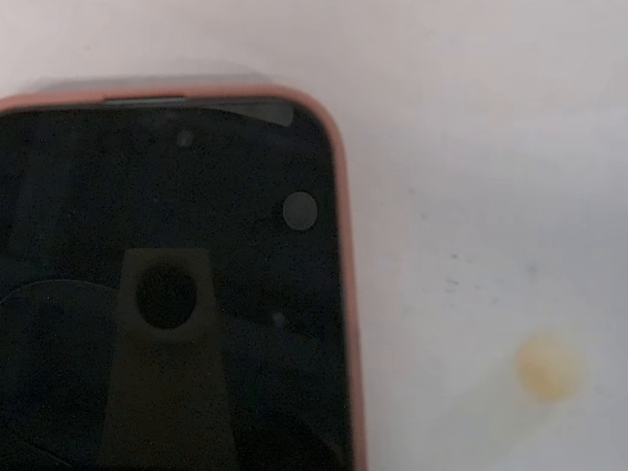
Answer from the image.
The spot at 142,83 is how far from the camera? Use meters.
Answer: roughly 0.102m
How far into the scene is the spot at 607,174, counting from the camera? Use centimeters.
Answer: roughly 12.2cm
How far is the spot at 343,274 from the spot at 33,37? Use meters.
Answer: roughly 0.080m
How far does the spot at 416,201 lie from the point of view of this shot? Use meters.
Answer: roughly 0.113m
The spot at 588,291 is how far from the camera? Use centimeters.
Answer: roughly 11.8cm
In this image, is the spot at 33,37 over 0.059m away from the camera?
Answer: yep
